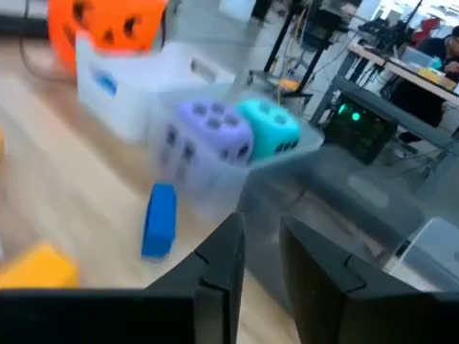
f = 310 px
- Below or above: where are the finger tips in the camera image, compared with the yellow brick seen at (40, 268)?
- above
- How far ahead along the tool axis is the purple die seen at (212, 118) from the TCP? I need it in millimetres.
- 232 mm
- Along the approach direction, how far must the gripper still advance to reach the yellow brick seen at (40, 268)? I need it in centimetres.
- 6.7 cm
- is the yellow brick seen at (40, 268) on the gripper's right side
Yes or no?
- no
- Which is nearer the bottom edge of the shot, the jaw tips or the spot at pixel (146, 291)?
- the spot at pixel (146, 291)
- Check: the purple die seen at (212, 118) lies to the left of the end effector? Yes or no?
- yes
